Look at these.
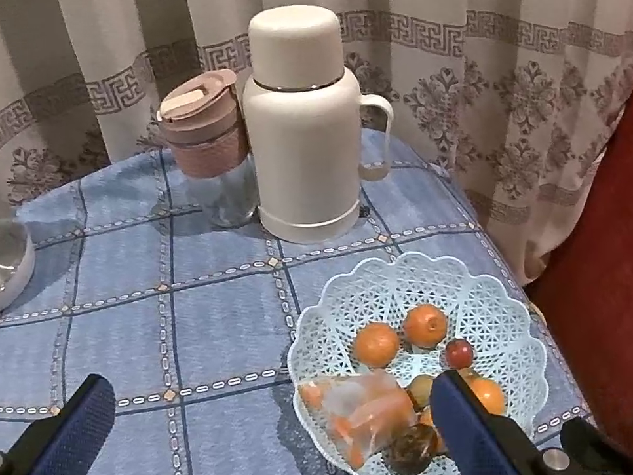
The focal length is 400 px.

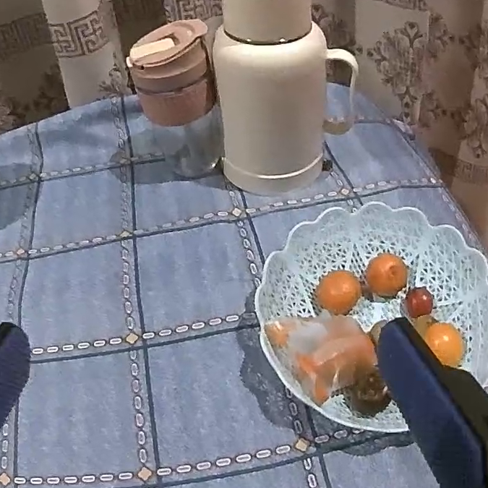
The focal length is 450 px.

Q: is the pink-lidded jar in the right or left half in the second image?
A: left
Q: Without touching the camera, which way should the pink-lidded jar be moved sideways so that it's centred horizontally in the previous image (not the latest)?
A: right
